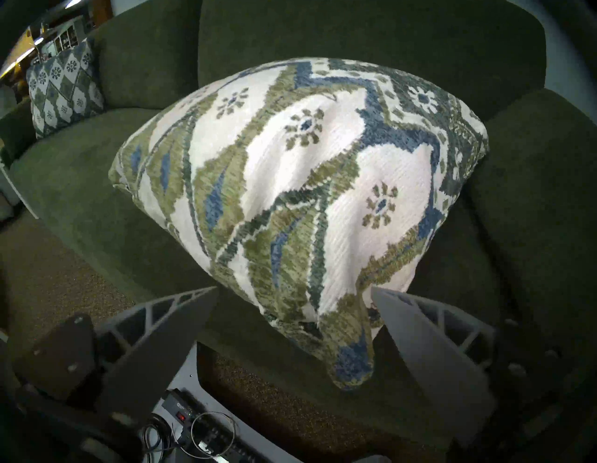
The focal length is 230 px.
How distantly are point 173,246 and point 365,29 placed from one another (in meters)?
0.615

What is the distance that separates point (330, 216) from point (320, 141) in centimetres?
5.8

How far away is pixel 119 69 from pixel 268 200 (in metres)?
1.119

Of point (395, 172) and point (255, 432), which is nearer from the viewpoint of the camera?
point (395, 172)

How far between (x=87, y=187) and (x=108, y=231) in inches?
7.70

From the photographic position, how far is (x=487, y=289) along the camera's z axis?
10.65 inches

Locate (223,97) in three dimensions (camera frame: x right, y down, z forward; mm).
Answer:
(-69, -127, 205)

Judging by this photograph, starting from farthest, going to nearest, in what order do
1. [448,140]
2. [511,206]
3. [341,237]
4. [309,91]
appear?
[511,206]
[448,140]
[309,91]
[341,237]

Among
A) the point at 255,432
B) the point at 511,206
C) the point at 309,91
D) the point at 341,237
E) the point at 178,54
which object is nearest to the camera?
the point at 341,237

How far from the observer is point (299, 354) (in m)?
0.274

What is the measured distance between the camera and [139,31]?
642mm

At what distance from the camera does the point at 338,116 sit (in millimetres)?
168

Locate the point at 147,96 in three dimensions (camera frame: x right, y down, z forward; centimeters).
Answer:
(-56.3, -50.9, 76.4)

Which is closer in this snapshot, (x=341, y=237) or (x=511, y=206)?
(x=341, y=237)

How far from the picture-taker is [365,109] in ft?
0.573

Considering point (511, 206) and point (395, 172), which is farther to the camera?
point (511, 206)

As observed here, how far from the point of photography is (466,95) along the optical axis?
1.377ft

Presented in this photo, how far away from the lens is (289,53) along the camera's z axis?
537mm

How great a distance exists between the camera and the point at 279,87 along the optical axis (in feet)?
0.631

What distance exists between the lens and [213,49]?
61.6 cm

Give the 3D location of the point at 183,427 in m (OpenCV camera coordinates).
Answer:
(-0.283, 0.505, 0.477)

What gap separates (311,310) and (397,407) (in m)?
0.220

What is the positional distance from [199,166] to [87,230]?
1.420 ft
